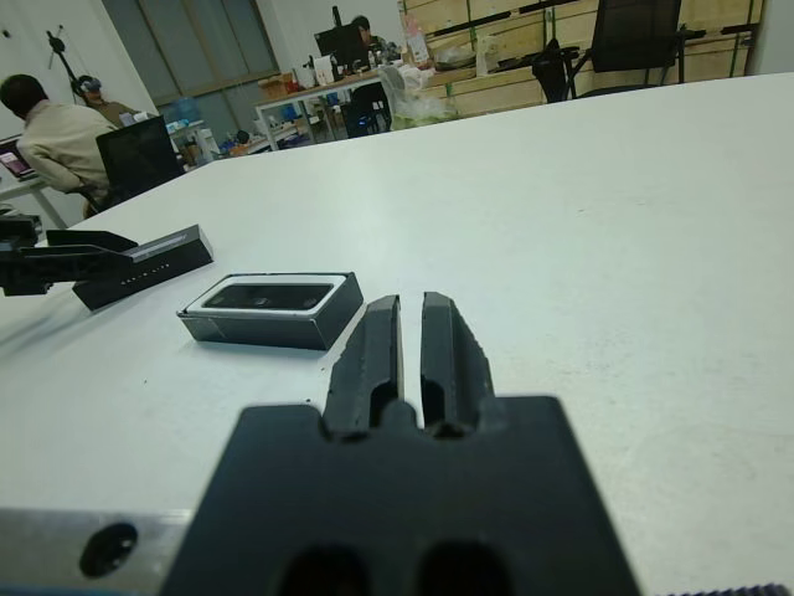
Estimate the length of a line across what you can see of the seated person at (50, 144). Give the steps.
Actual size ~ 38.8 cm
Endpoints: (36, 171), (72, 104)
Size in pixels = sqrt((72 - 36)**2 + (171 - 104)**2) = 76 px
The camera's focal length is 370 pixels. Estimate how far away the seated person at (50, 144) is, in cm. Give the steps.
Depth = focal length * actual size / size in pixels = 370 * 38.8 / 76 = 188.9 cm
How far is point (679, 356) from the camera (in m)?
0.15
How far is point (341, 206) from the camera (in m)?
0.40
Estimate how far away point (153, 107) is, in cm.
342.9
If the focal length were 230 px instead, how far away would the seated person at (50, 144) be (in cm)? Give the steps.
Depth = focal length * actual size / size in pixels = 230 * 38.8 / 76 = 117.4 cm
